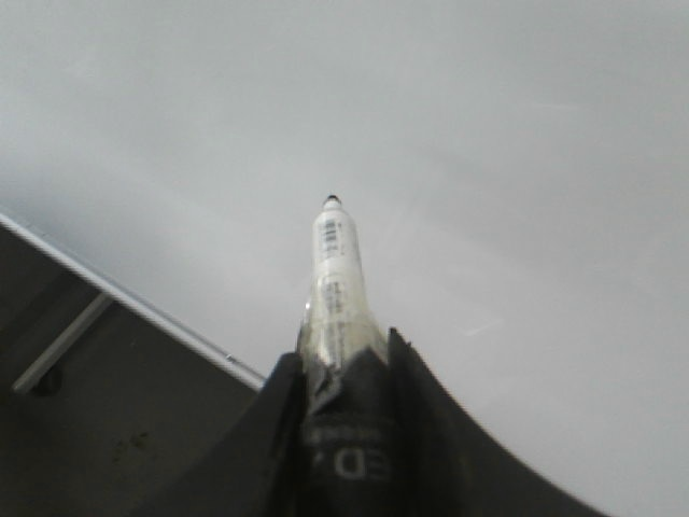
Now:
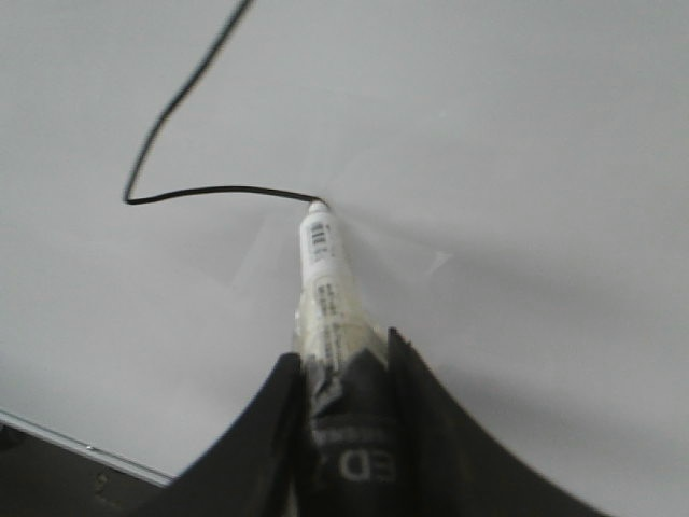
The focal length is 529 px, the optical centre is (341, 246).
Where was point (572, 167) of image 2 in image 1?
out of view
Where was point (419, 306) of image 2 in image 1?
[606, 249]
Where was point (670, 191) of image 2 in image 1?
out of view
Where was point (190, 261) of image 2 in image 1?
[421, 187]
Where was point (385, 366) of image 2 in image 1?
on the gripper
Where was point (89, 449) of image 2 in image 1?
[227, 355]
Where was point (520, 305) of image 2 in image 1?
out of view
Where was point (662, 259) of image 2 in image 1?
out of view
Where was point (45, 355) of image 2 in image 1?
[237, 257]
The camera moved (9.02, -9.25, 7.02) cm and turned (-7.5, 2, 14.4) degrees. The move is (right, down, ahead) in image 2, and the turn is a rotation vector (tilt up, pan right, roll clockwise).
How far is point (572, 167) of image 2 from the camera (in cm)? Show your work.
Match in image 1: out of view, so can't triangulate
Depth ~ 17.0 cm
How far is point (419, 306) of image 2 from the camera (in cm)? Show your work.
Match in image 1: (606, 249)
Lens distortion: small
With the camera's turn undone = (606, 249) rotated by (7.5, -2, -14.4) degrees = (571, 117)
Parallax in y = 117 - 306 = -189 px
Pixels from centre = 117 - 246 = -129 px
Depth = (focal length * move down - pixels from centre * move ahead) / parallax = (529 * (-9.25) - (-129) * 7.02) / (-189) = (-4893.25 - (-905.58)) / (-189) = -3987.67 / (-189) = 21.1 cm
